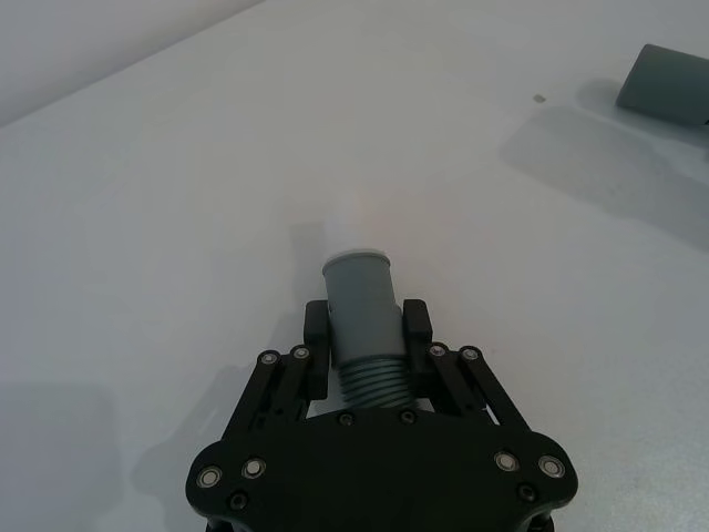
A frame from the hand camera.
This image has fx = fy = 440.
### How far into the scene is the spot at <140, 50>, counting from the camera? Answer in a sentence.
From the lens, the spot at <140, 50> is about 11.3 inches away.

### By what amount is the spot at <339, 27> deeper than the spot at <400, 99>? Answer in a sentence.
From the viewpoint, the spot at <339, 27> is farther than the spot at <400, 99> by approximately 1.7 inches.

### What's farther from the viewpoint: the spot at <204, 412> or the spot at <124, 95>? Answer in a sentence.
When the spot at <204, 412> and the spot at <124, 95> are compared by camera distance, the farther is the spot at <124, 95>.

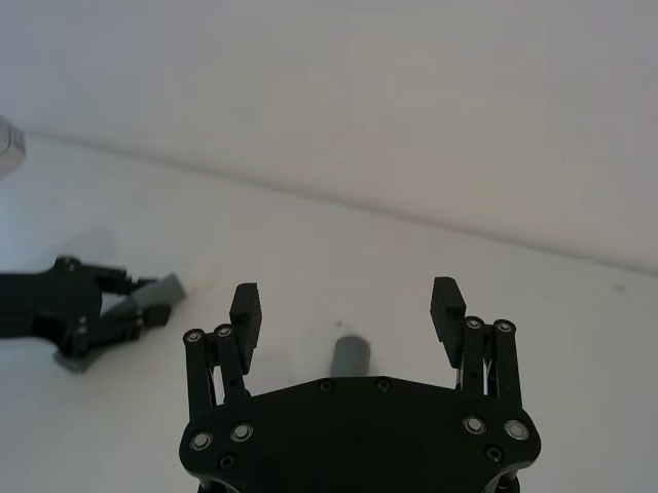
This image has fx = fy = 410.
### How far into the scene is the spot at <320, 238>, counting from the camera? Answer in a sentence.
From the lens, the spot at <320, 238> is about 17.7 inches away.

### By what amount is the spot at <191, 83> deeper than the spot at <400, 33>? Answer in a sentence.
From the viewpoint, the spot at <191, 83> is farther than the spot at <400, 33> by approximately 4.1 inches.

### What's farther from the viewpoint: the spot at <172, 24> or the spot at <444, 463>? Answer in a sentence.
When the spot at <172, 24> and the spot at <444, 463> are compared by camera distance, the farther is the spot at <172, 24>.

